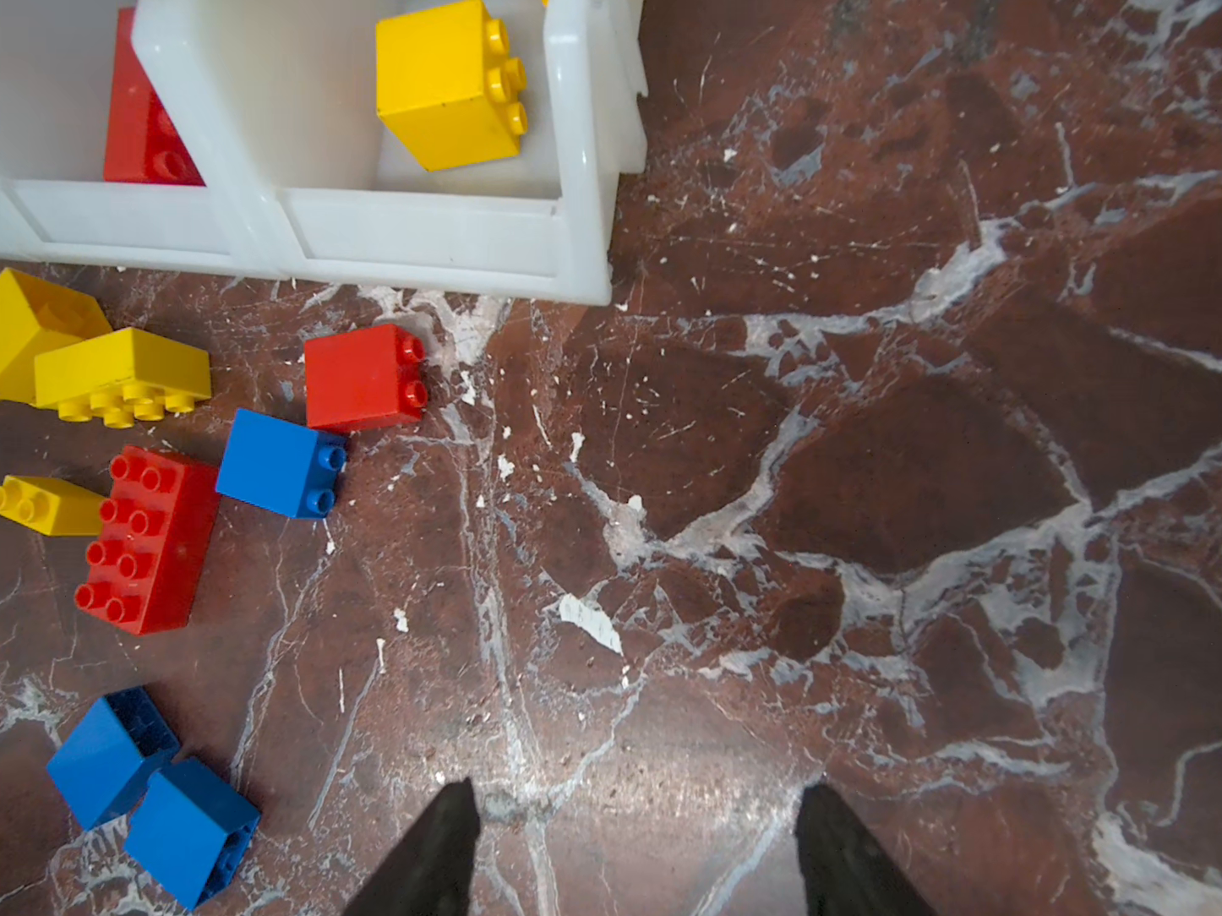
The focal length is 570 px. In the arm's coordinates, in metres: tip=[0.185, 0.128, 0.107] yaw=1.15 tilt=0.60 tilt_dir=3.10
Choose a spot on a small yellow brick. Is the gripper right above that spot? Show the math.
Small yellow brick: pixel (128, 376)
Spot straight below the gripper: (696, 668)
Gap right in the picture ≈ -0.204 m
Gap up in the picture ≈ 0.097 m
Picture right, in the arm's axes = (cos(yaw), sin(yaw)) = (cos(1.15), sin(1.15)) = (0.408, 0.913)
Picture up, in the arm's axes = (-sin(yaw), cos(yaw)) = (-0.913, 0.408)
Move = gap right × picture right + gap up × picture up = -0.204 × (0.408, 0.913) + 0.097 × (-0.913, 0.408) = (-0.172, -0.147) m
Goal = tip + move = (0.185, 0.128) + (-0.172, -0.147) = (0.013, -0.019) m
Length of the move = √((-0.172)² + (-0.147)²) = 0.226 m
Lined up (within 0.02 m)? 0.226 ≥ 0.02, so no
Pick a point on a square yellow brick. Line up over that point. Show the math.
Square yellow brick: pixel (450, 73)
Spot straight below the gripper: (696, 668)
Gap right in the picture ≈ -0.073 m
Gap up in the picture ≈ 0.183 m
Picture right, in the arm's axes = (cos(yaw), sin(yaw)) = (cos(1.15), sin(1.15)) = (0.408, 0.913)
Picture up, in the arm's axes = (-sin(yaw), cos(yaw)) = (-0.913, 0.408)
Move = gap right × picture right + gap up × picture up = -0.073 × (0.408, 0.913) + 0.183 × (-0.913, 0.408) = (-0.197, 0.008) m
Goal = tip + move = (0.185, 0.128) + (-0.197, 0.008) = (-0.012, 0.136) m
Length of the move = √((-0.197)² + 0.008²) = 0.197 m
Lined up before moving (within 0.02 m)? 0.197 ≥ 0.02, so no
